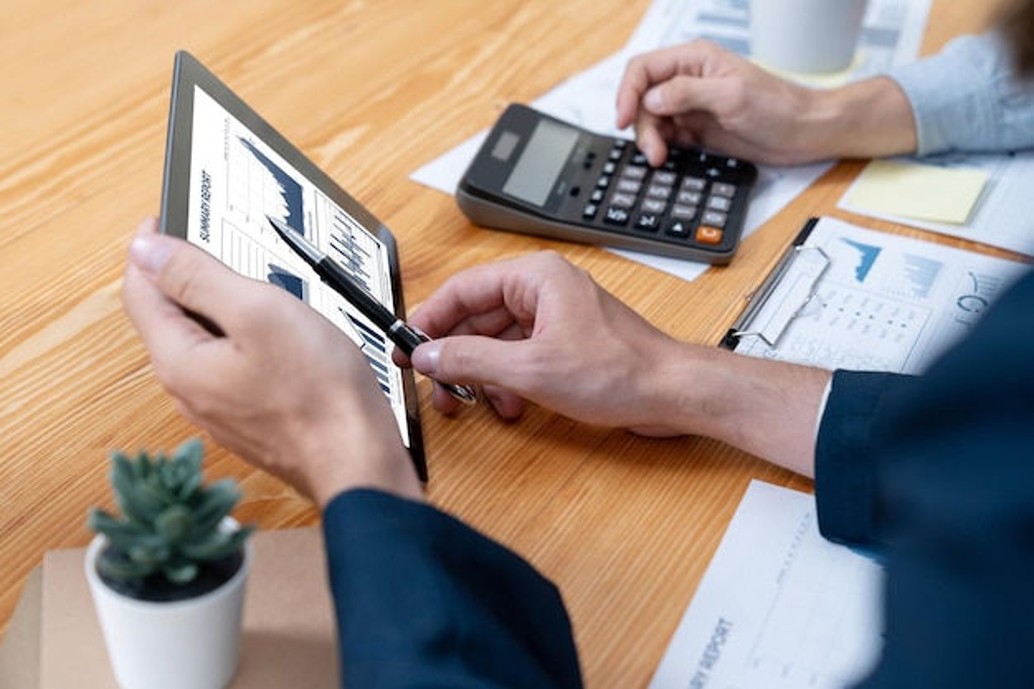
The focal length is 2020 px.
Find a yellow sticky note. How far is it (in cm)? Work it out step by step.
Location: (919, 190)
Edges: (853, 187), (980, 194)
Span in pixels = √((980 - 853)² + (194 - 187)²) = 127 px
True span ≈ 8.4 cm
Depth = focal length × true span / span in pixels = 2020 × 8.4 / 127 = 133.6 cm
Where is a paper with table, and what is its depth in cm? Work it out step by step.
Location: (869, 301)
Edges: (734, 324), (1024, 268)
Span in pixels = √((1024 - 734)² + (324 - 268)²) = 295 px
True span ≈ 17.8 cm
Depth = focal length × true span / span in pixels = 2020 × 17.8 / 295 = 121.9 cm
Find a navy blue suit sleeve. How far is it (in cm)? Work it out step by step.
Location: (853, 453)
Edges: (839, 541), (864, 372)
Span in pixels = √((864 - 839)² + (541 - 372)²) = 171 px
True span ≈ 8.9 cm
Depth = focal length × true span / span in pixels = 2020 × 8.9 / 171 = 105.1 cm
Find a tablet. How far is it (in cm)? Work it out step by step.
Location: (288, 190)
Edges: (172, 78), (423, 478)
Span in pixels = √((423 - 172)² + (478 - 78)²) = 472 px
True span ≈ 25.9 cm
Depth = focal length × true span / span in pixels = 2020 × 25.9 / 472 = 110.8 cm
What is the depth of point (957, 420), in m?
0.813
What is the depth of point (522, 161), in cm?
130.4
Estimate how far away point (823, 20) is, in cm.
144.6
